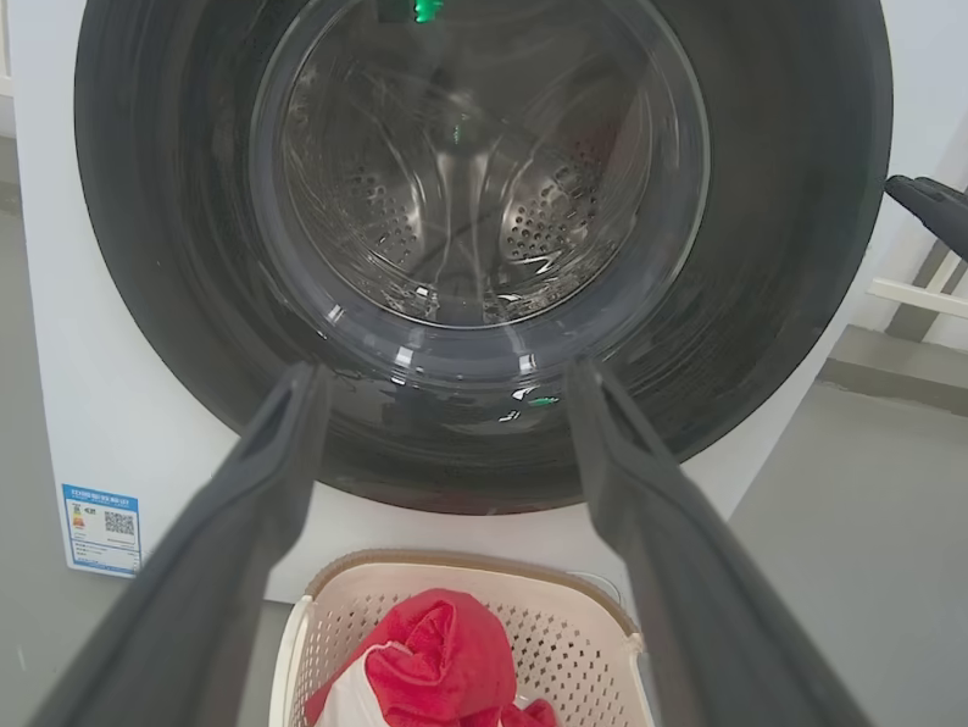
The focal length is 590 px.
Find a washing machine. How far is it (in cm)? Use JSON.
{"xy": [476, 112], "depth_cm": 41.0}
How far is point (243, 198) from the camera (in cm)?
40.0
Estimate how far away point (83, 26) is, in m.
0.323
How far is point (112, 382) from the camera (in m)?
0.465
